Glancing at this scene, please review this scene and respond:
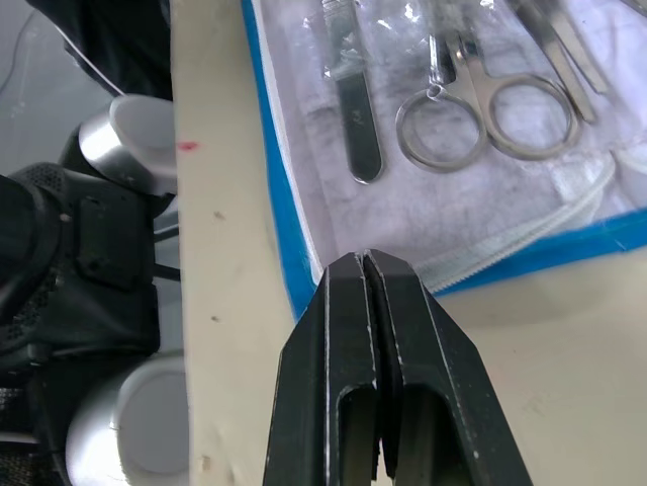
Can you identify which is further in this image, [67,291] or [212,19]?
[67,291]

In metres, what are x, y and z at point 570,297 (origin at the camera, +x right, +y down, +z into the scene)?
(0.056, 0.013, 0.089)

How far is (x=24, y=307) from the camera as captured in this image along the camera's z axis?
21.8 cm

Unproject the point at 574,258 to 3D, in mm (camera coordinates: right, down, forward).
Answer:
(59, 4, 91)

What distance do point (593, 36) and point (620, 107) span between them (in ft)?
0.078

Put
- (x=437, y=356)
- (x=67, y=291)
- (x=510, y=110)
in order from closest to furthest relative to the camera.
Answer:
(x=437, y=356) < (x=510, y=110) < (x=67, y=291)

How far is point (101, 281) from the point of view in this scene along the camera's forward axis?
24.1 cm

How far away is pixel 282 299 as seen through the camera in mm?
112

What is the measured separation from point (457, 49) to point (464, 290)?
73 mm

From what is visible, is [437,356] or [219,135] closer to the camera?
[437,356]

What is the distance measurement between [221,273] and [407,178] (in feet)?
0.205

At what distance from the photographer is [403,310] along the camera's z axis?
0.071 metres

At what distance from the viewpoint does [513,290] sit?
0.090 metres

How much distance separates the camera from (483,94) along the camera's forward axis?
110 millimetres

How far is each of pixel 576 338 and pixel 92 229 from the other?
10.21 inches

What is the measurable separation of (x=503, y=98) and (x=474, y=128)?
12mm

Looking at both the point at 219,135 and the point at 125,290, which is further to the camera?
the point at 125,290

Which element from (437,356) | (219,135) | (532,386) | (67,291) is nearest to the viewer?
(437,356)

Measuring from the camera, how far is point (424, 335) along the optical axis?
0.217ft

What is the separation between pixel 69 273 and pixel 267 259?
0.171 meters

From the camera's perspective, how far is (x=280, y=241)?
0.117 meters

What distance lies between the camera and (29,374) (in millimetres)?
230

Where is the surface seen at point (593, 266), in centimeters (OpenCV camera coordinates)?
(6.2, 0.6, 8.9)
